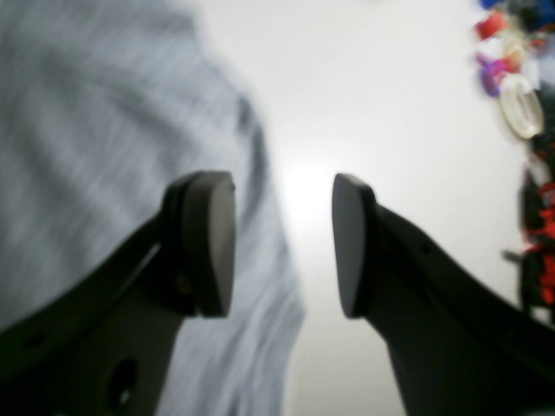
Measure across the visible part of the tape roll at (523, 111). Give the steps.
True size ≈ 11.9 cm
Edges: (505, 76), (533, 136)
Size in pixels = √((533 − 505)² + (136 − 76)²) = 66 px
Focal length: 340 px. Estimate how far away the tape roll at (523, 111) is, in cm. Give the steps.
Depth = focal length × true size ÷ size in pixels = 340 × 11.9 ÷ 66 = 61.3 cm
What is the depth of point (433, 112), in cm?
44.6
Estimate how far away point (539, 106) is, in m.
0.646
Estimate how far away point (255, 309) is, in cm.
23.2
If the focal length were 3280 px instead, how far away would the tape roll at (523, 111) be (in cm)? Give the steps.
Depth = focal length × true size ÷ size in pixels = 3280 × 11.9 ÷ 66 = 591.4 cm
